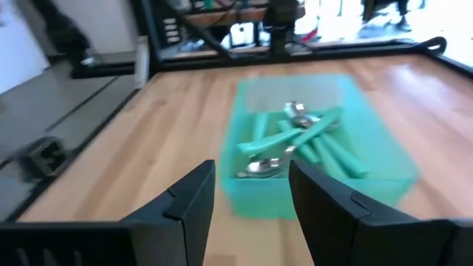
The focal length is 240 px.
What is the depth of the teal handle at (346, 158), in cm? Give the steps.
Physical span ≈ 8.2 cm
Opposite edges: (320, 136), (365, 175)
Span in pixels = sqrt((365 - 320)^2 + (175 - 136)^2) = 60 px
Distance = focal length * physical span / span in pixels = 240 * 8.2 / 60 = 32.8 cm
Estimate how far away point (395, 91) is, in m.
0.472
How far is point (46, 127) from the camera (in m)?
2.216
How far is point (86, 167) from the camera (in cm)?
36.6
